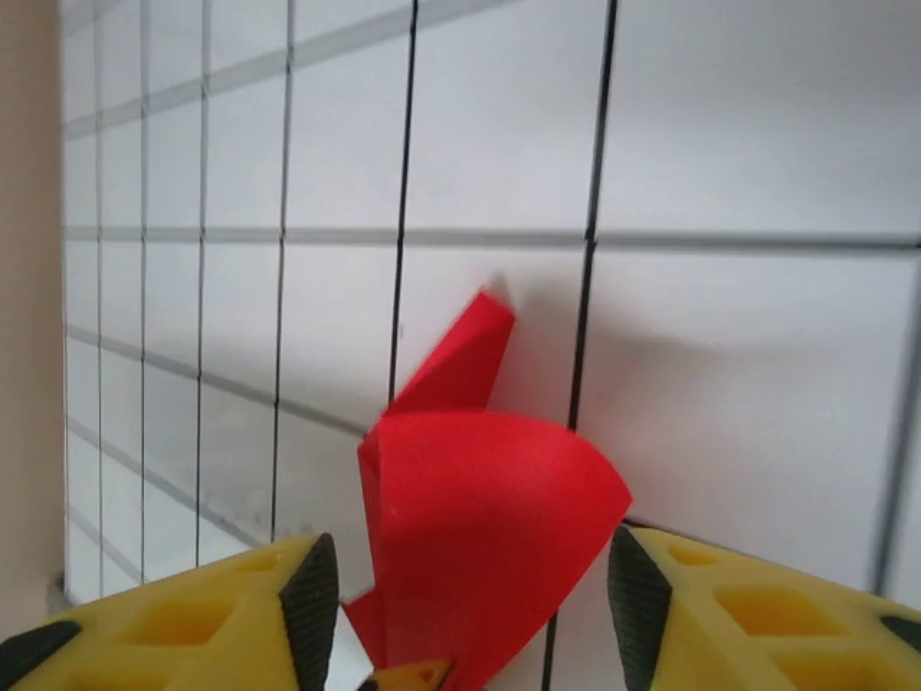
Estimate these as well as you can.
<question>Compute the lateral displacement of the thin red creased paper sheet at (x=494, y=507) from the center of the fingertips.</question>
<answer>right by 0.9 cm</answer>
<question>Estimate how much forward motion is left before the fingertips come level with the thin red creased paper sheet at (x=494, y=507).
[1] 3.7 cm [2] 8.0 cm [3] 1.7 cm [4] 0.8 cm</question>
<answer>[2] 8.0 cm</answer>
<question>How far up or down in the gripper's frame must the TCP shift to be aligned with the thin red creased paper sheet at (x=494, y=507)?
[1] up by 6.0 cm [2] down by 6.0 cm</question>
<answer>[2] down by 6.0 cm</answer>
